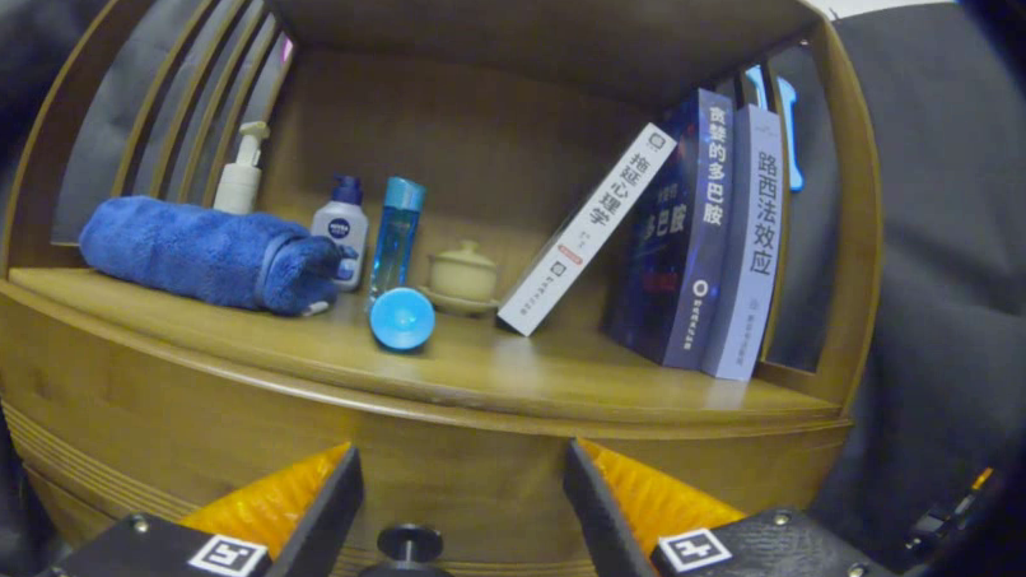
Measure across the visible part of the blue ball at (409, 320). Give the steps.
True span ≈ 3.4 cm
Edge pixels: (369, 320), (435, 320)
Apparent span = 435 - 369 = 66 px
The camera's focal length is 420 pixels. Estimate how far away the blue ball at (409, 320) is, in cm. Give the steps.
Depth = focal length · true span / apparent span = 420 · 3.4 / 66 = 21.6 cm
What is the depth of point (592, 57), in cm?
41.3
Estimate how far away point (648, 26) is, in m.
0.32
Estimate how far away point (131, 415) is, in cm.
13.4
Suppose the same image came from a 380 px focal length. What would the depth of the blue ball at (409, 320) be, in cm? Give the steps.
Depth = focal length · true span / apparent span = 380 · 3.4 / 66 = 19.6 cm
